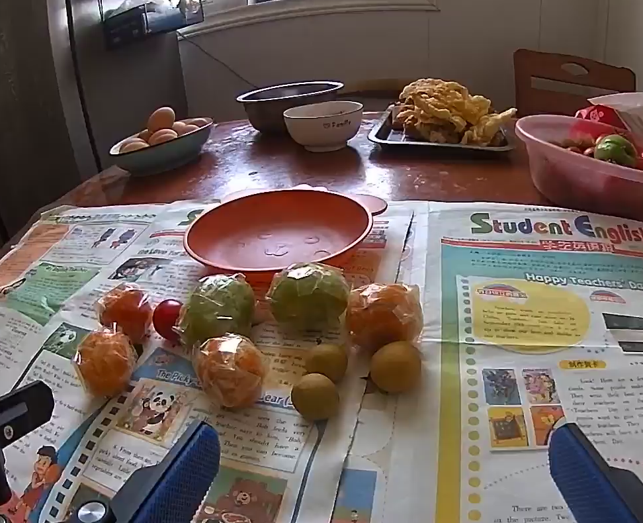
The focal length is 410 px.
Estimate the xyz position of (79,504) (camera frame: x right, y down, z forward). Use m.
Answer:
(-0.137, 0.121, 0.160)

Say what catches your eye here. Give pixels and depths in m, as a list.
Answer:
- empty orange plate (276, 236): 0.361 m
- white bowl (322, 125): 0.528 m
- egg bowl (163, 150): 0.573 m
- red tomato (167, 319): 0.251 m
- steel bowl (289, 100): 0.618 m
- pink basin (606, 177): 0.297 m

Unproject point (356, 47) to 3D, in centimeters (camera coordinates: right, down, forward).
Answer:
(9.4, -73.6, 125.6)

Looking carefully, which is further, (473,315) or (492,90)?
(492,90)

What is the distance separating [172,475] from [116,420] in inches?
6.40

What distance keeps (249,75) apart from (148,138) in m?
0.84

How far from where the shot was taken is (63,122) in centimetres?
82.3

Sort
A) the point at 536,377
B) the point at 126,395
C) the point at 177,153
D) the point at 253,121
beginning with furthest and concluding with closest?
the point at 253,121, the point at 177,153, the point at 126,395, the point at 536,377

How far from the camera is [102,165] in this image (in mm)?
979

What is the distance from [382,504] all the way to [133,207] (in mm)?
457

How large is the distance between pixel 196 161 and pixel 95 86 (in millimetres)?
595

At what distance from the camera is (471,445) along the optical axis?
0.17 m

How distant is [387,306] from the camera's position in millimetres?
212

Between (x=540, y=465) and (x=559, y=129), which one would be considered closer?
(x=540, y=465)

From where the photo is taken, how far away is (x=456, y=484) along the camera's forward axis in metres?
0.16

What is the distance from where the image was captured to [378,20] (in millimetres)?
1193

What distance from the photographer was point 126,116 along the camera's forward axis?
105.5cm

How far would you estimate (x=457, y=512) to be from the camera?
0.14 m
